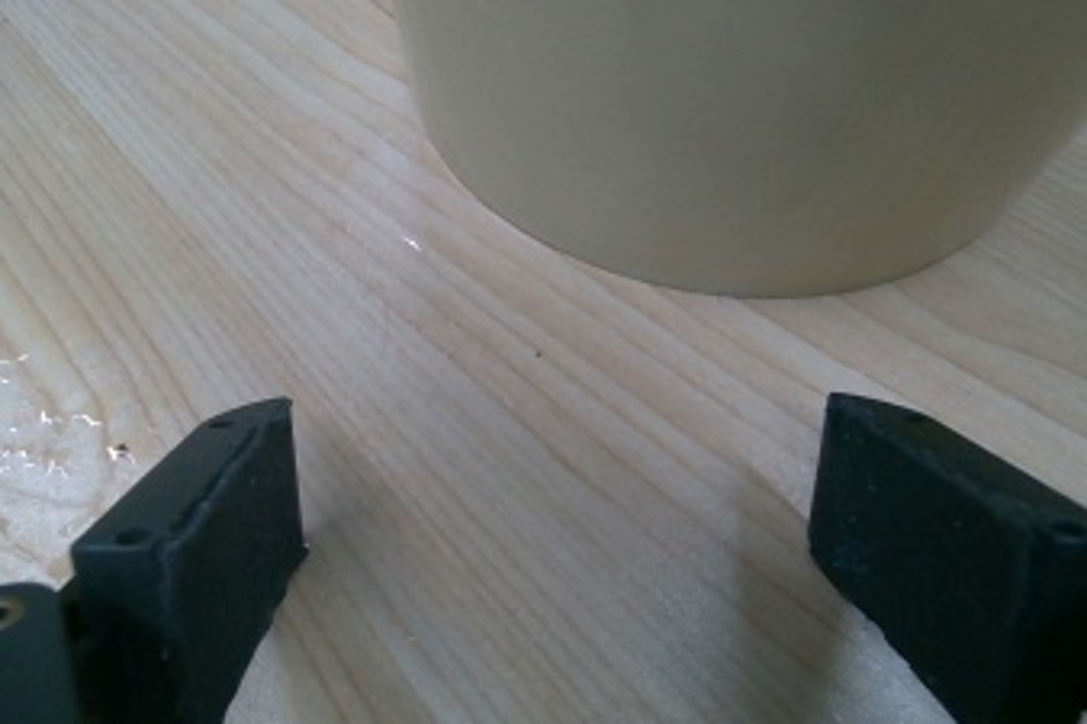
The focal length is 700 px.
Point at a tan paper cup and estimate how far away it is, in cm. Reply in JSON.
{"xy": [738, 146], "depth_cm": 9.7}
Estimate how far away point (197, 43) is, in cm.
16.2
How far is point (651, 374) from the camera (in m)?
0.118
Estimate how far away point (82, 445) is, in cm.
11.2
